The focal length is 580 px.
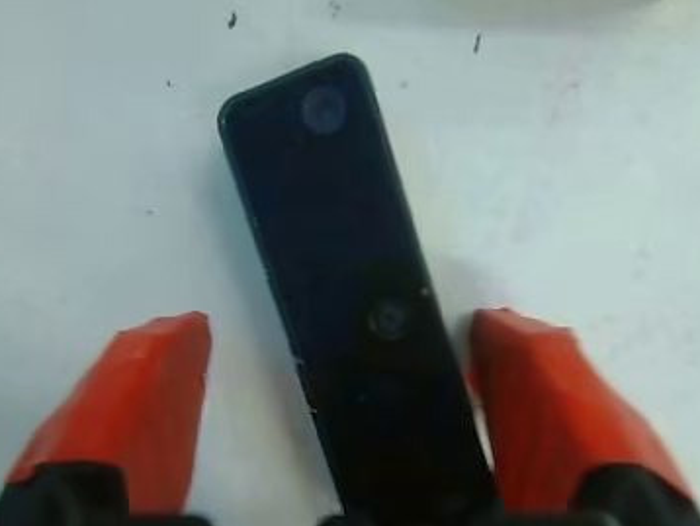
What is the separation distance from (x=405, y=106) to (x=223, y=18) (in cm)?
4.0

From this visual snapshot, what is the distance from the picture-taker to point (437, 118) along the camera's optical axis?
0.124 meters

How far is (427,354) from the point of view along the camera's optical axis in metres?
0.108

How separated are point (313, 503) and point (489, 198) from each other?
0.246 feet

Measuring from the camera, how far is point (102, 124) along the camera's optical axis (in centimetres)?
12.6

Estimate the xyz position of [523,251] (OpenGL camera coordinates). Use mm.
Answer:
(35, 2, -122)

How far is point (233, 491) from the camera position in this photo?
12.1 cm

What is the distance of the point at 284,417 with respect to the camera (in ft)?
0.408

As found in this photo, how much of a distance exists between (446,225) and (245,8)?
0.058m

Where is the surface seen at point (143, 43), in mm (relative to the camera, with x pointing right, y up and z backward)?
(-41, 43, -127)

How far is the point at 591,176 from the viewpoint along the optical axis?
0.122m

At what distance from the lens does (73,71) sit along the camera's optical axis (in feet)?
0.419

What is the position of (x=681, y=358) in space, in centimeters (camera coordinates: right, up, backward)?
(6.8, -2.0, -12.0)

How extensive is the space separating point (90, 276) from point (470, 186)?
0.081 metres

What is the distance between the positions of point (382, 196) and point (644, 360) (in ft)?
0.210

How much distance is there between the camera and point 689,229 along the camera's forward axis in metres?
0.121

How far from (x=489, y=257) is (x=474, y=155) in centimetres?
2.0

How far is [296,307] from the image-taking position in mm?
111
